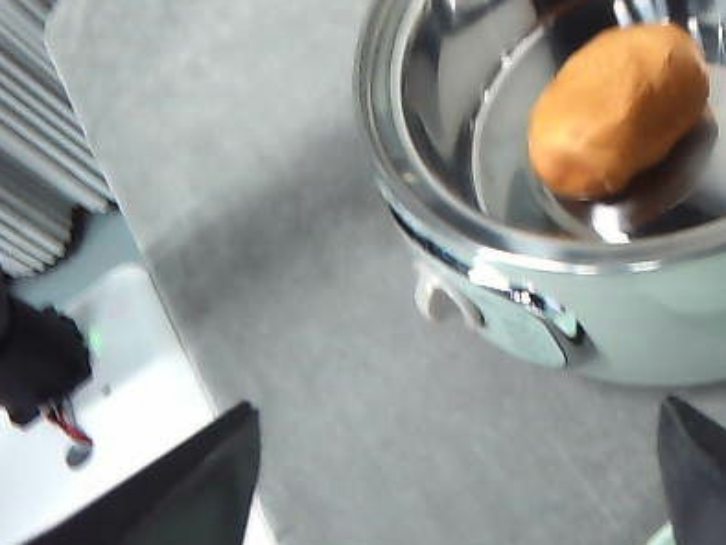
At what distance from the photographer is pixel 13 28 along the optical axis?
1.449 m

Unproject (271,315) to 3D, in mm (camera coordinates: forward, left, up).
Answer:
(506, 54, -25)

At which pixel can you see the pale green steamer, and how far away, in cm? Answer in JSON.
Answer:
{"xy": [662, 100], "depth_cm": 34.4}

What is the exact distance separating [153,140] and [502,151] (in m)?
0.303

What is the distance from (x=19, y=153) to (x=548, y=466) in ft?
4.705

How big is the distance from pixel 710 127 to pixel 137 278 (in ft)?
1.216

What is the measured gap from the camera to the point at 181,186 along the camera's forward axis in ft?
1.936

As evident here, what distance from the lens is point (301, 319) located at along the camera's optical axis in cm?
49.5

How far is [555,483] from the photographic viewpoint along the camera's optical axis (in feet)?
1.271

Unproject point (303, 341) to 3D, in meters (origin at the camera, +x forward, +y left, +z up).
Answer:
(0.488, 0.034, -0.039)

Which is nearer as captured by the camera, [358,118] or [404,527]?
[358,118]

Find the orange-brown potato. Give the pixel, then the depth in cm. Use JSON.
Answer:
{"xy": [616, 107], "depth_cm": 33.9}

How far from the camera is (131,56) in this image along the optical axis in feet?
2.242

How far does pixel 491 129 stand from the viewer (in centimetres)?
42.9

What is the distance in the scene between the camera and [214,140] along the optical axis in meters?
0.596

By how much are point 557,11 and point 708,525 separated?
37.1cm

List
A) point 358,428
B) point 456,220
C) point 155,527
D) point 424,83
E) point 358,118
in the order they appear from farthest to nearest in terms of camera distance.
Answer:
point 358,428, point 424,83, point 358,118, point 456,220, point 155,527

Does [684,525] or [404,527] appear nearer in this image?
[684,525]

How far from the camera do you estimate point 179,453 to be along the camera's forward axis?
0.364 feet
